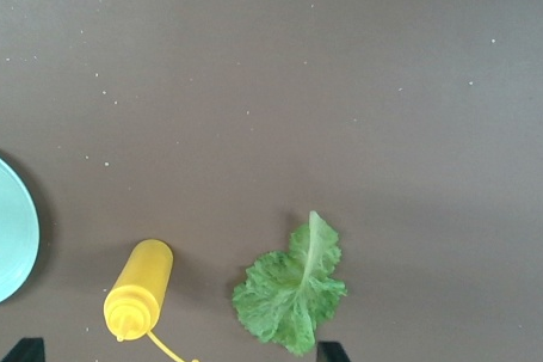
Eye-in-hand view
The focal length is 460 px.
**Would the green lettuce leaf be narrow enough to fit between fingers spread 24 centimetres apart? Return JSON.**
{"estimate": true}

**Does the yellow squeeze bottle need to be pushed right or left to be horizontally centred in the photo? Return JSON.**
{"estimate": "right"}

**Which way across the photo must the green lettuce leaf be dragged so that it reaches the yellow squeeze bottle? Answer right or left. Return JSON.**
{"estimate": "left"}

